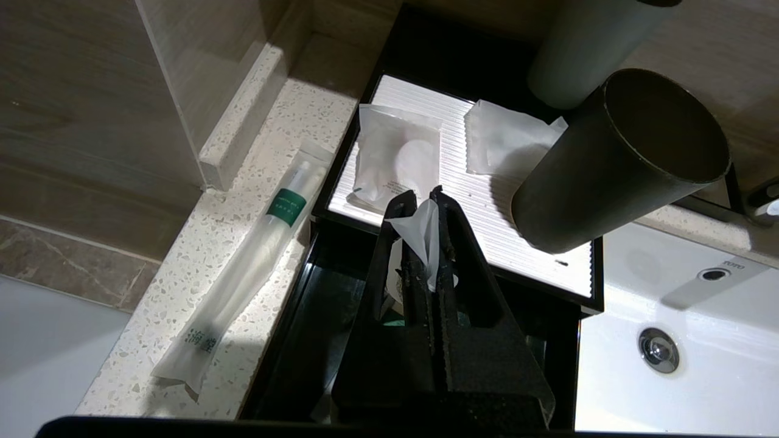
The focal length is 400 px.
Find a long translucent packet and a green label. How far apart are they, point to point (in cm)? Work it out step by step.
Long translucent packet: at (182, 365), depth ~ 25.2 cm
Green label: at (288, 204), depth ~ 32.3 cm
Gap across the image ~ 11.8 cm
Depth gap = 32.3 - 25.2 = 7.1 cm
Total distance = sqrt(gap across the image**2 + depth gap**2) = sqrt(11.8**2 + 7.1**2) = 13.8 cm
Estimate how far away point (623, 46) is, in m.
0.303
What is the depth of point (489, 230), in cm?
29.0
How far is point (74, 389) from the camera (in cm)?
43.7
